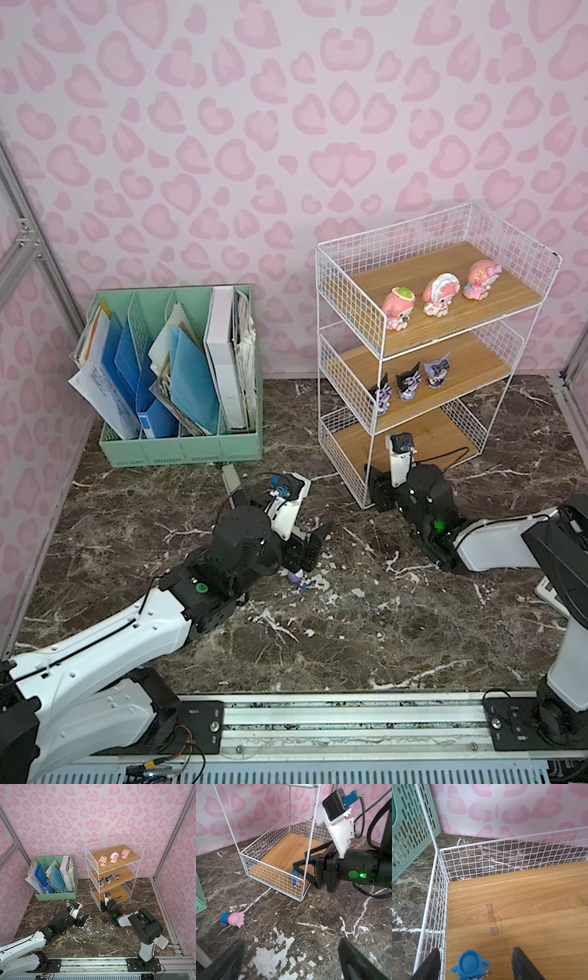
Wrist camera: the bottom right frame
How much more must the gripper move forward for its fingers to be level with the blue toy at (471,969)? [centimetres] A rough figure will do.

Around 1 centimetre forward.

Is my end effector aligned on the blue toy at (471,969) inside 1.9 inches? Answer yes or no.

Yes.

